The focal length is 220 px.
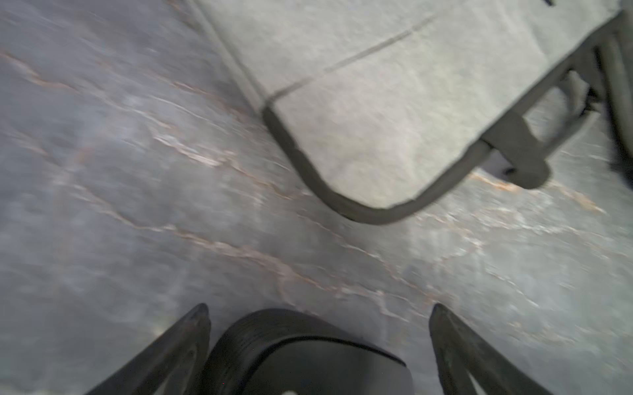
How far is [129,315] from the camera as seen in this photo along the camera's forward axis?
0.093 meters

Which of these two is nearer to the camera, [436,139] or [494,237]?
[436,139]

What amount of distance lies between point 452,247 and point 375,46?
0.393ft

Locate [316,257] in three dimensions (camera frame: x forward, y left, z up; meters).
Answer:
(0.119, -0.001, -0.031)

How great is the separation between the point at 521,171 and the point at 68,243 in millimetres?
230

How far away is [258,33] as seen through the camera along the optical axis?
0.319ft

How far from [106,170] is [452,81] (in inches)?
7.00

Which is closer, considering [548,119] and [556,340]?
[556,340]

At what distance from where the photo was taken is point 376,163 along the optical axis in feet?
0.319

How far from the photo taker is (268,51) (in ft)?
0.315

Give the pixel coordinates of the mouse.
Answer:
(301, 353)

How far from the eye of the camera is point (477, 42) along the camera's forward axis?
0.429 feet

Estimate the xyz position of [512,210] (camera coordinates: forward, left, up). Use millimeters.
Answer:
(162, -144, -11)

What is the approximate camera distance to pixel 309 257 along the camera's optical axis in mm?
118

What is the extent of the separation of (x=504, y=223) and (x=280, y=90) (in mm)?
173

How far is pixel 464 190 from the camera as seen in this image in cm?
15.4

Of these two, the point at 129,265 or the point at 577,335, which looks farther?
the point at 577,335

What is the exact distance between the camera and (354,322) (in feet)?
0.380
